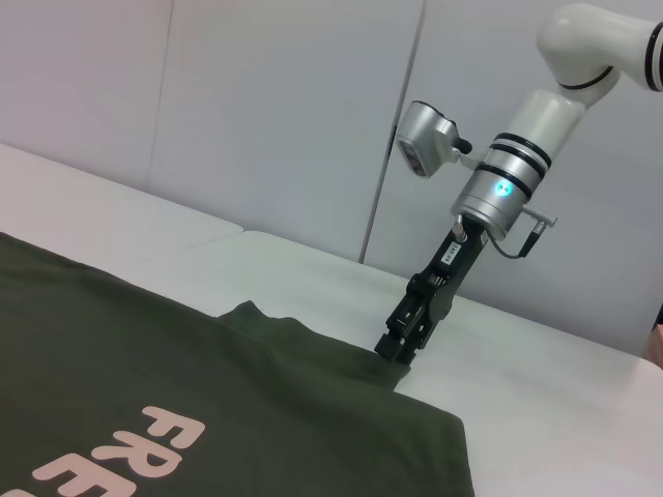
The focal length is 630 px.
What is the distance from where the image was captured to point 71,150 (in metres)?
1.002

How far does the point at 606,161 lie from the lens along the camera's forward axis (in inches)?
28.94

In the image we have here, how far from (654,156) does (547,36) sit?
0.279 metres

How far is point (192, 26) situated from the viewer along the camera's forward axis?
87.5 centimetres

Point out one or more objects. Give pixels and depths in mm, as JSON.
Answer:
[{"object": "pale wall", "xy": [260, 115], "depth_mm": 869}]

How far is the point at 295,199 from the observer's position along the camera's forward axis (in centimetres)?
88.0

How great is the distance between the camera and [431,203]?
811 millimetres

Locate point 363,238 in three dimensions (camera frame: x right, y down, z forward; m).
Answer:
(0.053, -0.018, 0.856)

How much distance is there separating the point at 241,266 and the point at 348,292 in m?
0.130

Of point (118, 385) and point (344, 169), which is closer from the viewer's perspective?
point (118, 385)

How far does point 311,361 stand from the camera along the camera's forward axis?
1.786 ft

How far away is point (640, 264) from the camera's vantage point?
0.749 metres

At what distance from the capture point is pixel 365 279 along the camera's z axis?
0.808 m

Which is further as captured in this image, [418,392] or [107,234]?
[107,234]

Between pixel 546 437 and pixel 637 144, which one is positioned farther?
pixel 637 144

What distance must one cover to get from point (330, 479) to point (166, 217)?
55.3 cm

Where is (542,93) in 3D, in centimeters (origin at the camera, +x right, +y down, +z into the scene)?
(18.8, -13.7, 54.9)
